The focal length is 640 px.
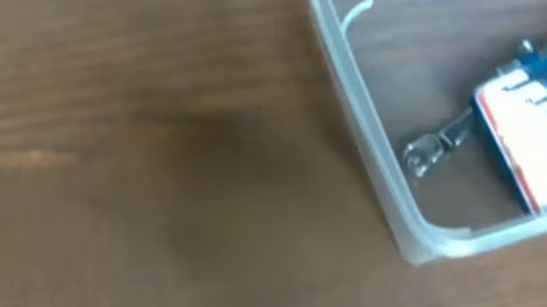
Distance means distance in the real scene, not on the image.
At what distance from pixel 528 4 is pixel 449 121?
0.293 feet

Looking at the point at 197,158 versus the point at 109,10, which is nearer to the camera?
the point at 197,158

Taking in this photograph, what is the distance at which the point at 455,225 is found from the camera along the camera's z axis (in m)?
0.329

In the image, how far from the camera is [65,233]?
0.339 metres

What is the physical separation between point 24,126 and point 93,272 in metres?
0.096

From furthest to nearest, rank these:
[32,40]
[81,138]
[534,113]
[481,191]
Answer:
[32,40]
[81,138]
[481,191]
[534,113]

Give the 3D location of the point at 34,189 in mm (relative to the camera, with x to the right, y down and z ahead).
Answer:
(-131, 20, 349)

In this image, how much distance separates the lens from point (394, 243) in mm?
328

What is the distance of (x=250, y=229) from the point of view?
335 mm

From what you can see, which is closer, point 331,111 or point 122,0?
point 331,111

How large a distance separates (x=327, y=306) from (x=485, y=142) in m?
0.115

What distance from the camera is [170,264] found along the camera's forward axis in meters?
0.331

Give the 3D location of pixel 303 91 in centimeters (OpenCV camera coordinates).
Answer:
(1.7, -3.5, 36.0)

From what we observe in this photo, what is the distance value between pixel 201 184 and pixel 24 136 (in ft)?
0.349

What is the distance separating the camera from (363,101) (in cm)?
24.7

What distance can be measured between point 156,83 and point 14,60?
8.9cm

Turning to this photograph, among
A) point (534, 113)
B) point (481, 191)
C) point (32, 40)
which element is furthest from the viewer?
point (32, 40)

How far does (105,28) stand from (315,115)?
0.138 m

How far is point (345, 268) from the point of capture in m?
0.325

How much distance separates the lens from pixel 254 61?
36.8cm

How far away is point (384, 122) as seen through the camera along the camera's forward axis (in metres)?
0.350

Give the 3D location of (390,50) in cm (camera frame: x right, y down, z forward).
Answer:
(6.7, -5.9, 36.4)

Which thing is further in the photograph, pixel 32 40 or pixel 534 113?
pixel 32 40
